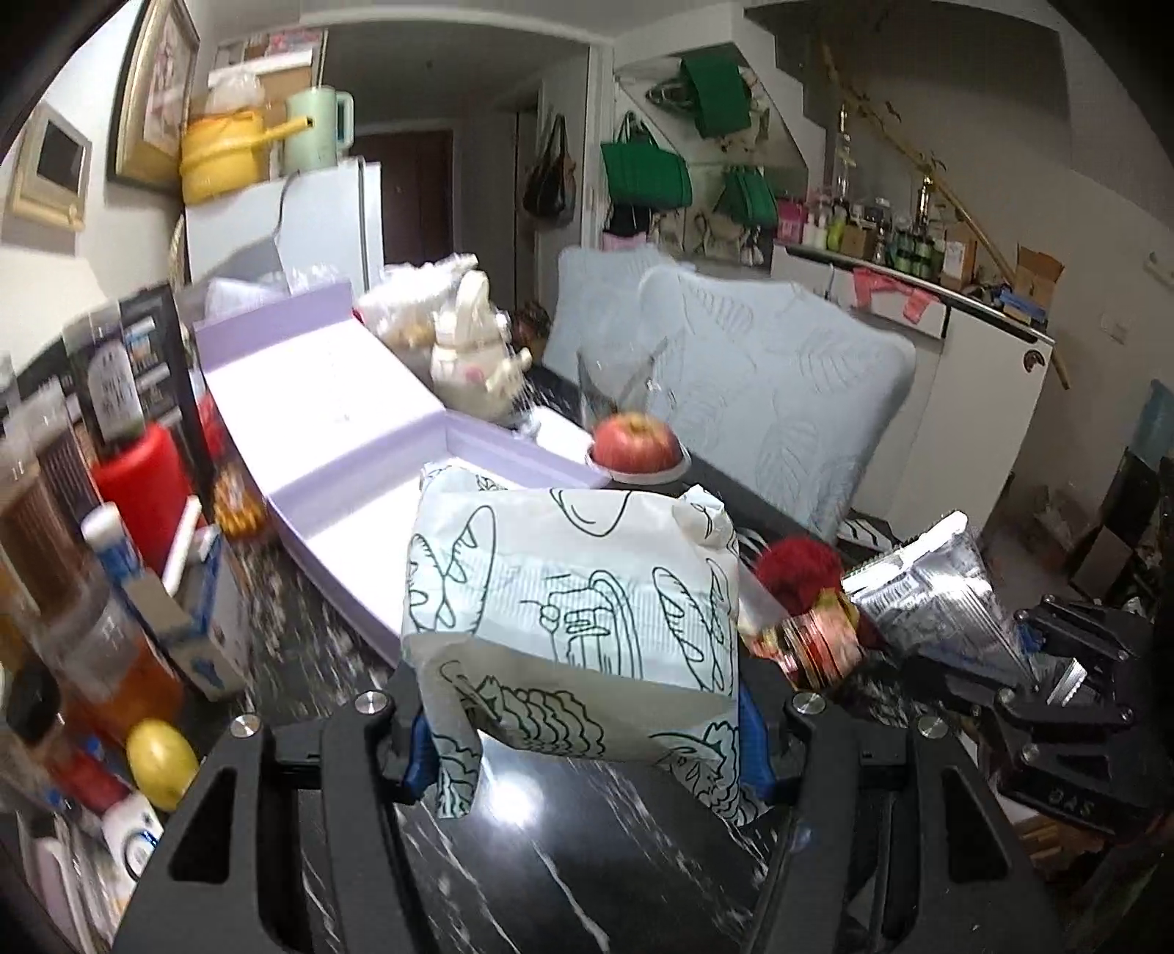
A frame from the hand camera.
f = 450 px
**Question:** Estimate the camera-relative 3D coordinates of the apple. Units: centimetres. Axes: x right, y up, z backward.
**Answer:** [4.2, 4.7, -38.3]

